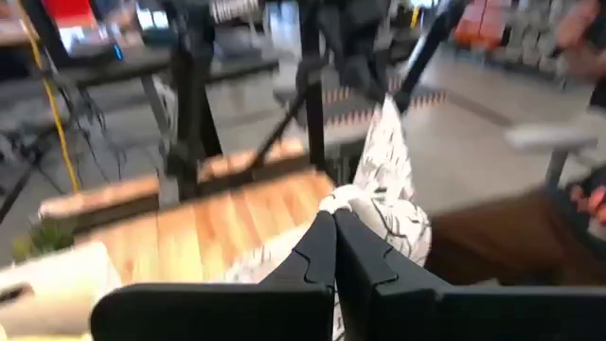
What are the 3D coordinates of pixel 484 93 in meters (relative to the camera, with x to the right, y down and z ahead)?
(1.652, -0.742, 2.814)

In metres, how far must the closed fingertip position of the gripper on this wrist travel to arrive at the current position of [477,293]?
0.076

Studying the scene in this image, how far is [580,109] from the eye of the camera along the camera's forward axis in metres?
2.439

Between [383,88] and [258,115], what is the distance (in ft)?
8.060

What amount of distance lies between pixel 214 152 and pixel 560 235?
112.1 cm

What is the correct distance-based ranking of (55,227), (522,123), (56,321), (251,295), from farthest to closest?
1. (522,123)
2. (55,227)
3. (56,321)
4. (251,295)

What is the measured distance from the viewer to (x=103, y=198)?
32.98 inches

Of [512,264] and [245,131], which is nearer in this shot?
[512,264]

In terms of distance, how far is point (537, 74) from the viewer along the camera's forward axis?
2740 millimetres

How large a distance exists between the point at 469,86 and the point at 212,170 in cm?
290.2

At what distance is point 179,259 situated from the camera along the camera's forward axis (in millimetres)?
663

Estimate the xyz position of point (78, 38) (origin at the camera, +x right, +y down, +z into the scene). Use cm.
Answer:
(-68.9, -41.0, 91.9)

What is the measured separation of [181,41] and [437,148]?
6.504ft

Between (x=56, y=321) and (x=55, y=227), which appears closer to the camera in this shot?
(x=56, y=321)

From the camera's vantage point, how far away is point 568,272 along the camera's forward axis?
705 mm

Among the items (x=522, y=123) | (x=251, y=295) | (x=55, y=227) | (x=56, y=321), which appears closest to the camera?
(x=251, y=295)

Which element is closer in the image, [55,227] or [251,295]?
[251,295]

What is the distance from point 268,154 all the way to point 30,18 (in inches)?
28.61

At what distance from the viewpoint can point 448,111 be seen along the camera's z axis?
2.574 metres

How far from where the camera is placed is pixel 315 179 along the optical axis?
861 mm

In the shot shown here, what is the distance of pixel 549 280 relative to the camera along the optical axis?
74.3 cm

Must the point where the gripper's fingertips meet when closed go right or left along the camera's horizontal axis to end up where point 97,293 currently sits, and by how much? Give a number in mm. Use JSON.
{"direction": "left", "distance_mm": 258}

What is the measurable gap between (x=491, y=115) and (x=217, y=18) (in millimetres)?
2578

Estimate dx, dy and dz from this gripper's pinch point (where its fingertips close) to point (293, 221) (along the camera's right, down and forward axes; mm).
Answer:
(-40, 95, 625)

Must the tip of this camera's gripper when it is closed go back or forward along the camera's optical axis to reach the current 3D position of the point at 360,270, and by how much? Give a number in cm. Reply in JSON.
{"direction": "back", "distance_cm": 4.0}

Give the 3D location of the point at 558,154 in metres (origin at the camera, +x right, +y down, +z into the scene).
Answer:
(0.750, -0.056, 0.901)

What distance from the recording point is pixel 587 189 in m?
0.743
